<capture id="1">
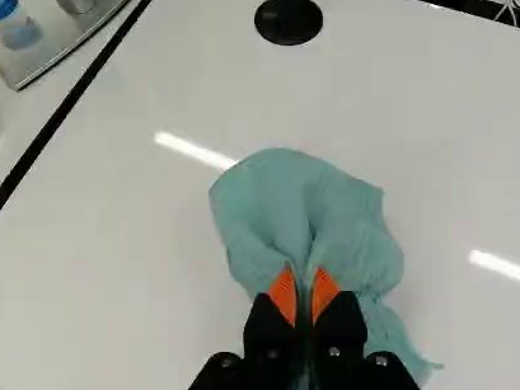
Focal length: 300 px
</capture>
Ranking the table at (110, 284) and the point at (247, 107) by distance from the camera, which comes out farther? The point at (247, 107) is farther.
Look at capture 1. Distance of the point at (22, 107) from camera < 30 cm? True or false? False.
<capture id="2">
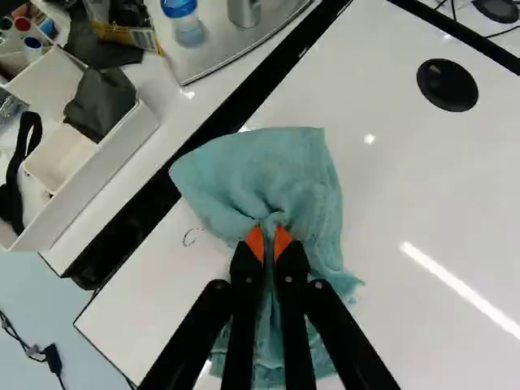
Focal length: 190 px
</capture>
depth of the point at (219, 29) Somewhere near 33.5 cm.
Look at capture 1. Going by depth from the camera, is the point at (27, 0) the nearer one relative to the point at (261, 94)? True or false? False.
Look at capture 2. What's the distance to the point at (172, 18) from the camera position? 30.7 cm.
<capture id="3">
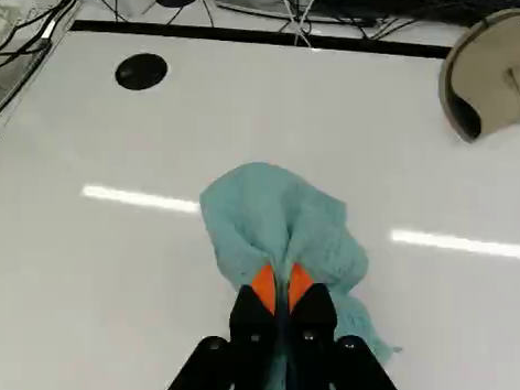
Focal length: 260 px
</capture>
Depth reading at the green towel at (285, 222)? About 16.7 cm from the camera.
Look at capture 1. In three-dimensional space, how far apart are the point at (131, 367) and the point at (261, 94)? I'd say 31.4 cm.
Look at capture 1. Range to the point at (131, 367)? 26.9 cm.
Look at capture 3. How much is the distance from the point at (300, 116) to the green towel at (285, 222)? About 30.1 cm apart.
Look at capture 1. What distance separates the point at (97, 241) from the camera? Maybe 32.4 cm.
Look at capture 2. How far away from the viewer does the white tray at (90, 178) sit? Maybe 25.3 cm.
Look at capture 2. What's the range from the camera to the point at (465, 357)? Somewhere near 18.3 cm.
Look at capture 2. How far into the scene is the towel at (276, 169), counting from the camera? The camera is 20.4 cm from the towel at (276, 169).
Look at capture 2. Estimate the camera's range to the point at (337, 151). Depth: 23.6 cm.
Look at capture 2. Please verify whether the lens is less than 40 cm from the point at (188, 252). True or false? True.
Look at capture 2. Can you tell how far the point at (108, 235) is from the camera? Depth: 26.4 cm.
